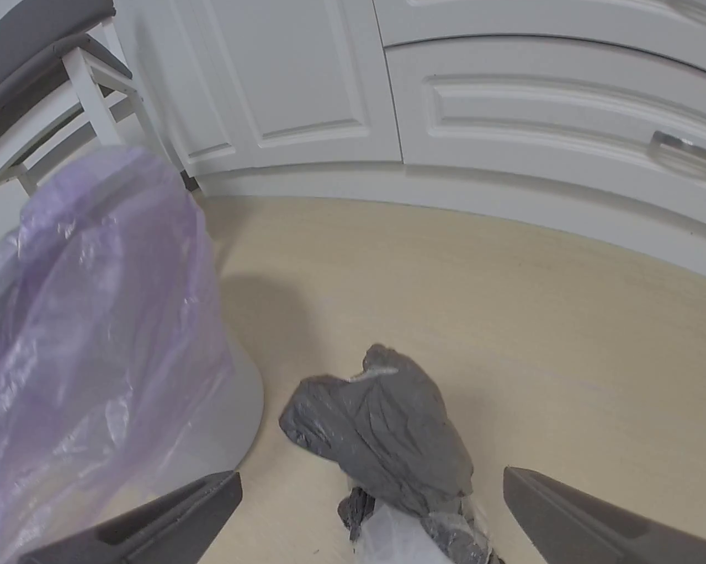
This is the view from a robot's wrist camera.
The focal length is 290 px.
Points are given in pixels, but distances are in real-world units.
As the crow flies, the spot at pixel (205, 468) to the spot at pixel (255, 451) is 57 mm.
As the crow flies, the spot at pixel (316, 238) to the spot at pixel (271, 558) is 455 mm.
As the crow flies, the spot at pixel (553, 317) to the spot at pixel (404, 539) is 268 mm.
